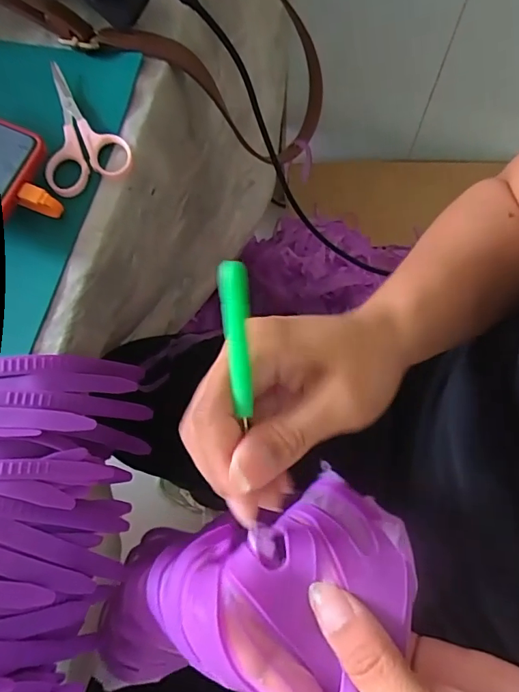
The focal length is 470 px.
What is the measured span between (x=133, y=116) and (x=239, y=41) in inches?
9.88

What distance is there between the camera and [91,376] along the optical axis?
29.8cm

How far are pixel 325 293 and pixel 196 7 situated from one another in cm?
43.5

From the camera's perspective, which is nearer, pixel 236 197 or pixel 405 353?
pixel 405 353

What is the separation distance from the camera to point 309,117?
0.497 m

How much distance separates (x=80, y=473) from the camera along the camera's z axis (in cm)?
26.6

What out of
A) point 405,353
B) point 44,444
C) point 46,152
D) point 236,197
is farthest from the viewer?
point 236,197

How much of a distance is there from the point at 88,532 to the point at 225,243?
0.501 meters

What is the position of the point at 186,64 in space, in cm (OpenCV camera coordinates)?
(-5.7, -21.7, 36.4)

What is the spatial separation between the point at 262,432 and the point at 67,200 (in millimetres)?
231

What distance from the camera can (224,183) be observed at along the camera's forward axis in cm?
60.8

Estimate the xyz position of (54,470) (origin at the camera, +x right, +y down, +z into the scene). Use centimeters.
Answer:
(-11.3, 6.9, 25.9)

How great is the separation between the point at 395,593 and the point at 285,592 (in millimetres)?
44

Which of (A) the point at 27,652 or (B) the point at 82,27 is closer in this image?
(A) the point at 27,652

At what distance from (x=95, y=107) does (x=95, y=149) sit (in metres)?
0.048

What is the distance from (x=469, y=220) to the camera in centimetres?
32.5

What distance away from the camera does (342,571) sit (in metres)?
0.195

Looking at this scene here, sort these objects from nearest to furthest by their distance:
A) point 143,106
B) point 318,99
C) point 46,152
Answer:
point 46,152
point 143,106
point 318,99

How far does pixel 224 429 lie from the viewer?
0.612 ft

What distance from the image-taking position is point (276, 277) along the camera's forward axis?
2.446ft

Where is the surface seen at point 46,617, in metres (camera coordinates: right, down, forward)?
(-0.116, 0.148, 0.256)

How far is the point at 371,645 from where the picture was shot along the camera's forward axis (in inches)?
6.89

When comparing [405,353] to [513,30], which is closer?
[405,353]
